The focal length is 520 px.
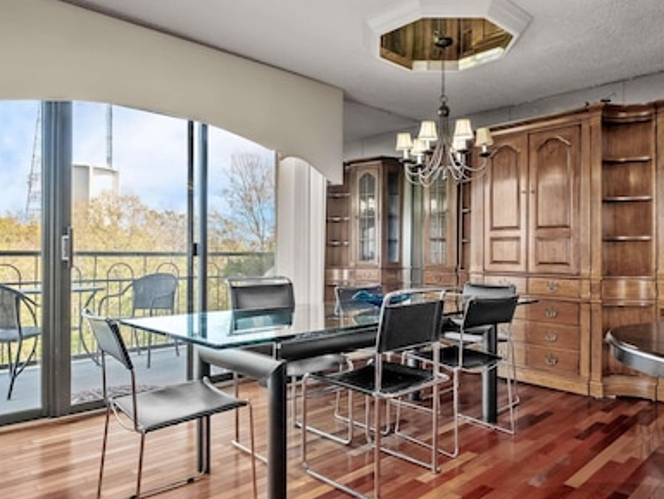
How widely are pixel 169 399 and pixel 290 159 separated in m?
2.80

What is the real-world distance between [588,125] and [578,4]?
1157 millimetres

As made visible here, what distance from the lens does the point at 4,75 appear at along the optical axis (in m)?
2.94

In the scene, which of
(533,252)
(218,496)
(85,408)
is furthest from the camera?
(533,252)

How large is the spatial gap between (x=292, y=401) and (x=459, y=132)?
7.11 feet

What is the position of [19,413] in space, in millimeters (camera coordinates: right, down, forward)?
(-1858, 988, 3309)

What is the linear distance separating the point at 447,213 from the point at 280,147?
188 cm

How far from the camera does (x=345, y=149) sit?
272 inches

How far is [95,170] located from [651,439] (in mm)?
3791

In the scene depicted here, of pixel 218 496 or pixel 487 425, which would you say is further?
pixel 487 425

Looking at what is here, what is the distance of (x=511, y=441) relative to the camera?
2.85 m

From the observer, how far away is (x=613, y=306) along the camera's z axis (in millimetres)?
3713

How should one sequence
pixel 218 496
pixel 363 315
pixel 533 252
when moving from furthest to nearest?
1. pixel 533 252
2. pixel 363 315
3. pixel 218 496

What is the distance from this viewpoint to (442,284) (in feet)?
16.9

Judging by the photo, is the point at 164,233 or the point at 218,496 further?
the point at 164,233

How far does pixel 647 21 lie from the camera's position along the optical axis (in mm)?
3050

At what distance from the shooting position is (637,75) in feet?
13.0

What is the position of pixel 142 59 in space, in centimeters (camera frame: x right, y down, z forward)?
(-116, -117, 338)

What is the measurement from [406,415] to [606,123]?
2.63 metres

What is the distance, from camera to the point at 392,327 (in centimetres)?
227

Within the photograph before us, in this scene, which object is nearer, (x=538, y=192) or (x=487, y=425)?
(x=487, y=425)

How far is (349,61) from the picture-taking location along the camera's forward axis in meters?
3.85

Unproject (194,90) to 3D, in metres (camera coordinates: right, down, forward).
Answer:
(-0.90, -1.05, 3.60)
